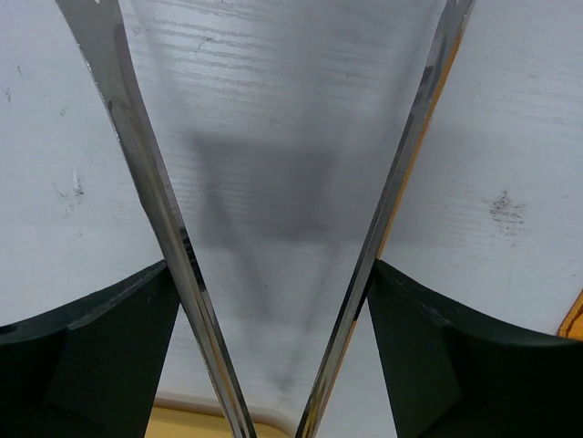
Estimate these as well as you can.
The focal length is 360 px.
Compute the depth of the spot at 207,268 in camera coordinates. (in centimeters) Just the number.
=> 17.6
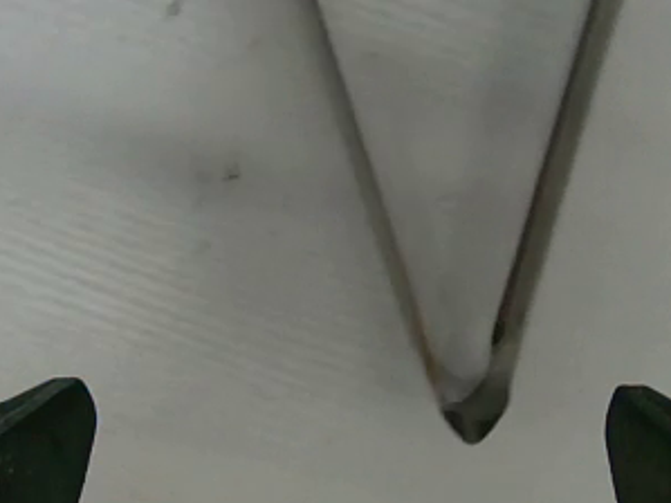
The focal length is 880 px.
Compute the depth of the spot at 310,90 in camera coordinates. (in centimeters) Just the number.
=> 24.0
